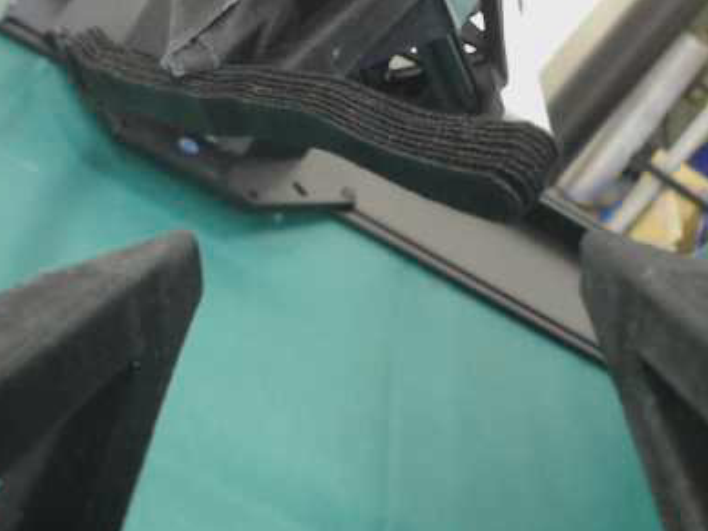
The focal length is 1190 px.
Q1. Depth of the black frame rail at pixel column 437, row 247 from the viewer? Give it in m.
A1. Estimated at 0.794 m.

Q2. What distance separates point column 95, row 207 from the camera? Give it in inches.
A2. Maybe 25.2 in.

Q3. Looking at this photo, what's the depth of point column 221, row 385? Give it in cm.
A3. Its depth is about 58.1 cm.

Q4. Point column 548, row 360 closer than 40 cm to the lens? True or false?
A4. false

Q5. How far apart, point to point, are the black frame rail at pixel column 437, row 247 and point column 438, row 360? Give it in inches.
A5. Around 4.8 in.

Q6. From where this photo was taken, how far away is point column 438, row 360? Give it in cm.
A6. Roughly 69.3 cm from the viewpoint.

